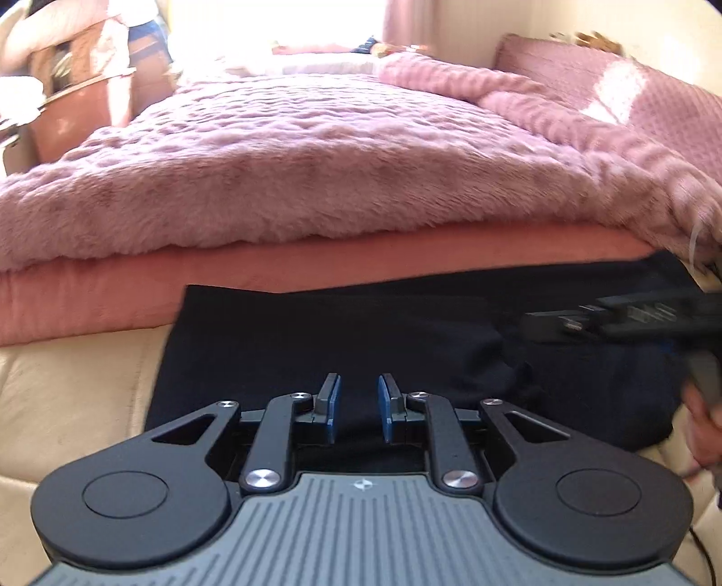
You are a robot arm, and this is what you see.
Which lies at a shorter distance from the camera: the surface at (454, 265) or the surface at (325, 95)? the surface at (454, 265)
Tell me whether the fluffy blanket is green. No, the fluffy blanket is pink.
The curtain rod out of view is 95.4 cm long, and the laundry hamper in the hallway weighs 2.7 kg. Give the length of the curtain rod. 95.4 cm
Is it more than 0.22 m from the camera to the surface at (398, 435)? nope
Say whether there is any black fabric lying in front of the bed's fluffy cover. Yes, black fabric is lying in front of it.
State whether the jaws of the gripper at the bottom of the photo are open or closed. Open
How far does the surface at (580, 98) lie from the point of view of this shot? approximately 1.283 m
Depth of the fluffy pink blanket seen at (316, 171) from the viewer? approximately 0.298 m
